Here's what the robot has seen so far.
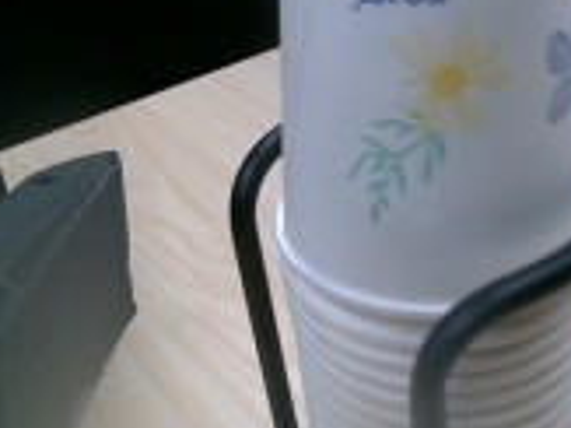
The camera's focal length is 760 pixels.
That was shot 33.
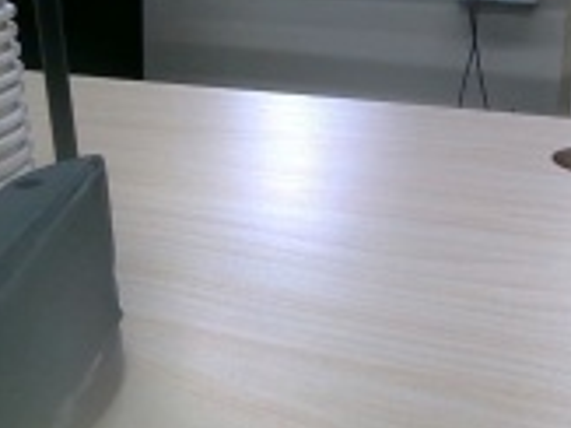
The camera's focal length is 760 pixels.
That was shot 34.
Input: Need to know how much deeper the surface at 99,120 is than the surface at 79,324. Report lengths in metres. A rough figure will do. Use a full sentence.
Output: Taking the surface at 79,324 as the reference, the surface at 99,120 is farther away by 0.40 m.
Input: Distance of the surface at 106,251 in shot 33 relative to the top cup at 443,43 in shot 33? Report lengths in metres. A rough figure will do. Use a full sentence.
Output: Taking depth into account, the top cup at 443,43 in shot 33 and the surface at 106,251 in shot 33 are 0.06 m apart.
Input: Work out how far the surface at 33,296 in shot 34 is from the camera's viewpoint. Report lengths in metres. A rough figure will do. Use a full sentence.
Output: The surface at 33,296 in shot 34 appears at a camera distance of 0.08 m.
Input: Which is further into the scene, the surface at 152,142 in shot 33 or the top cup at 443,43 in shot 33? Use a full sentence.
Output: Out of the surface at 152,142 in shot 33 and the top cup at 443,43 in shot 33, the one further from the camera is the surface at 152,142 in shot 33.
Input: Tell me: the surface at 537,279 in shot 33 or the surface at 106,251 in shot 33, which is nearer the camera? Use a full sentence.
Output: From the camera's viewpoint, the closer of the surface at 537,279 in shot 33 and the surface at 106,251 in shot 33 is the surface at 106,251 in shot 33.
